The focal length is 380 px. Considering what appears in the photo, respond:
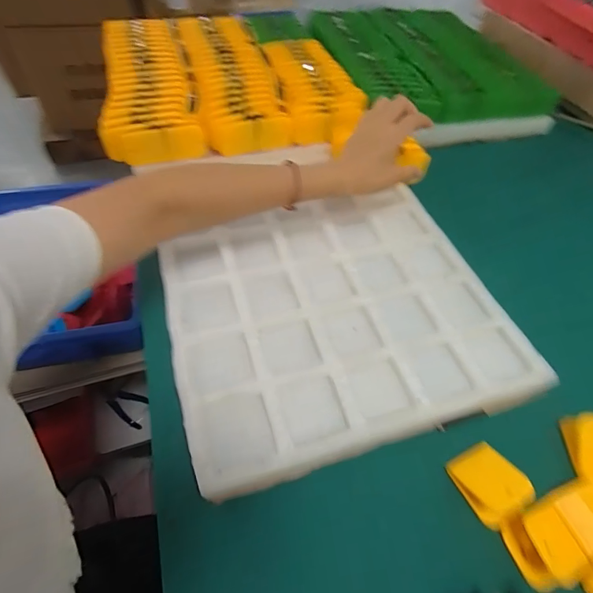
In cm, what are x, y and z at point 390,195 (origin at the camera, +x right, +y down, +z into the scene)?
(13.5, -14.5, 55.3)

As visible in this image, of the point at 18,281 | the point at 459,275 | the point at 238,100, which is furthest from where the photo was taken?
the point at 238,100

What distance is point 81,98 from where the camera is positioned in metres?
1.63

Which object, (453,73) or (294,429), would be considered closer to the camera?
(294,429)

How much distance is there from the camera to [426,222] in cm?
51.8

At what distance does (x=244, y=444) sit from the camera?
0.33 m

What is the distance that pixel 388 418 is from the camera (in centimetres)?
34.8

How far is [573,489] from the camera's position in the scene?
33.7 cm

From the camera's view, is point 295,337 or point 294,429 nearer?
point 294,429

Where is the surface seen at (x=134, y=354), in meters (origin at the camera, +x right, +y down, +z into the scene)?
(-0.216, 0.077, 0.515)

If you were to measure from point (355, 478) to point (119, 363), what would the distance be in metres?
0.33

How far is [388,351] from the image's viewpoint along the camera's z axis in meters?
0.40

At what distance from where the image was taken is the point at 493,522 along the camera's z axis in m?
0.32

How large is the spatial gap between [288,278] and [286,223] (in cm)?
9.1

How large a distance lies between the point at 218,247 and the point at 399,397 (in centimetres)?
26.8

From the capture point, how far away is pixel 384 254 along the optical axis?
47.8cm

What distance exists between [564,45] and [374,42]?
402 mm

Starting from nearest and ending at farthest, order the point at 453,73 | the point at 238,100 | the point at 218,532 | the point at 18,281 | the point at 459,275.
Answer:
the point at 18,281 → the point at 218,532 → the point at 459,275 → the point at 238,100 → the point at 453,73

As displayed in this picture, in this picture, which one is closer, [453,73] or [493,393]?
[493,393]

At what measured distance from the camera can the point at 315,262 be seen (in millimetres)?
462

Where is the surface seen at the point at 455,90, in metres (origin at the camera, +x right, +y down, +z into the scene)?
(0.273, -0.353, 0.659)

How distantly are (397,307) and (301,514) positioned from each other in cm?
23.3

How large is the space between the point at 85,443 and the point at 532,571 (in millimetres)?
706
